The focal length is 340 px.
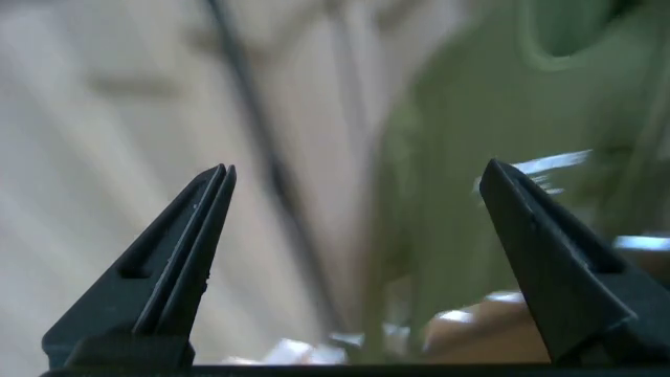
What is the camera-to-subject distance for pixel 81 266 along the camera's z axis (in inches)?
28.32

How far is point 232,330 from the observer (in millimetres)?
1003

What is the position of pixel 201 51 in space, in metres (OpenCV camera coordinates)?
(-0.197, -0.209, 0.518)

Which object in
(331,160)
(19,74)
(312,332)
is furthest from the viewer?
(312,332)

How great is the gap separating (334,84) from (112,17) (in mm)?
344

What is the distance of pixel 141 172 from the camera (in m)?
0.61

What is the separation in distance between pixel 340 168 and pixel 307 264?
32.1 centimetres

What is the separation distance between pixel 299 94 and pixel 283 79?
4.1 centimetres

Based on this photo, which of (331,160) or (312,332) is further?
(312,332)

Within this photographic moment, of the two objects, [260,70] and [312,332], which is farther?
[312,332]

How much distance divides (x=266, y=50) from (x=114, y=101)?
0.26 metres

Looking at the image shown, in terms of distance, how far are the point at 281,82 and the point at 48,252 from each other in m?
0.57

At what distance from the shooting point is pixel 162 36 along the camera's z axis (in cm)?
52.2

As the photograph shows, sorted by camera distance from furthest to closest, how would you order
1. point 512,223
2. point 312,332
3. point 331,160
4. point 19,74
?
point 312,332, point 331,160, point 19,74, point 512,223

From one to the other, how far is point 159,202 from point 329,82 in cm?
39.6

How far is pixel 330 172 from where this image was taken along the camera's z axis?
0.74 m

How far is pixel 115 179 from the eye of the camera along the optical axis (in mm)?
637

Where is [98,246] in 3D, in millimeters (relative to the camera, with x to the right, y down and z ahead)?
(-484, 118, 711)

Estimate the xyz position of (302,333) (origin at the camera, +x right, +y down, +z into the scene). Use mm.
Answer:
(-95, 457, 1092)

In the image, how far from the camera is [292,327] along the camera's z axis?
3.481 ft

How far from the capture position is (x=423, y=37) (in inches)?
24.80

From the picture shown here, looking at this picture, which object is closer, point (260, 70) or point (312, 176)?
point (260, 70)

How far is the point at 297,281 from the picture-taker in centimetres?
93.9
